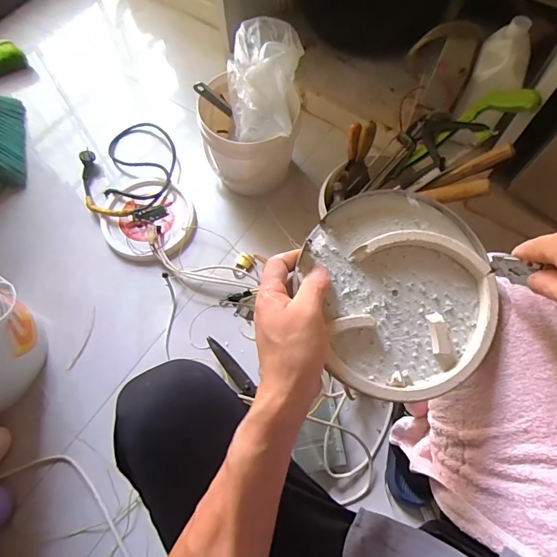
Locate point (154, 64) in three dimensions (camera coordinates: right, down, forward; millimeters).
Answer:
(-610, -1048, 1914)

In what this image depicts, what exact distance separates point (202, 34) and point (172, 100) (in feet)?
2.720

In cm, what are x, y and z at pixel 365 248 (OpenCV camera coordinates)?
(8.2, -2.8, 36.9)

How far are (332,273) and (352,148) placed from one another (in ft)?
1.729

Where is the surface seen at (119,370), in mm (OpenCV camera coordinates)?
(-343, 200, 843)

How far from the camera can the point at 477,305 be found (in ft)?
1.281

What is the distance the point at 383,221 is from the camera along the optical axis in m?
0.388

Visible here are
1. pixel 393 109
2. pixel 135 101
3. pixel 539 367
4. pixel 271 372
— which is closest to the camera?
pixel 271 372

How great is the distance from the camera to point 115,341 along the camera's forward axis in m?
0.867

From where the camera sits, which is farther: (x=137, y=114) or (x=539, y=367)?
(x=137, y=114)

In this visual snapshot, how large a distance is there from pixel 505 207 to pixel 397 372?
76.4cm

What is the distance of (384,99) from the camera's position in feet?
3.283

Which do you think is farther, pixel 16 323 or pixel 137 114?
pixel 137 114

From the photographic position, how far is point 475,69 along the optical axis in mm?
849

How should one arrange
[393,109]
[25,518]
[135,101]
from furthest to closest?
[135,101], [393,109], [25,518]

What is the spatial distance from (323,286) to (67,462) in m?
0.723

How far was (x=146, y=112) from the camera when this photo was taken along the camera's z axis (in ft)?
6.664

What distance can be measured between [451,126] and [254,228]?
1.591 feet

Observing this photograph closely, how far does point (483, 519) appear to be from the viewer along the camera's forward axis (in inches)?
15.10

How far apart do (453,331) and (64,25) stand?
1858mm

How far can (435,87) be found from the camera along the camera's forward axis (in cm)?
85.7

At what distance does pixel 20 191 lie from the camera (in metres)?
1.029

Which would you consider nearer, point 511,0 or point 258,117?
point 258,117
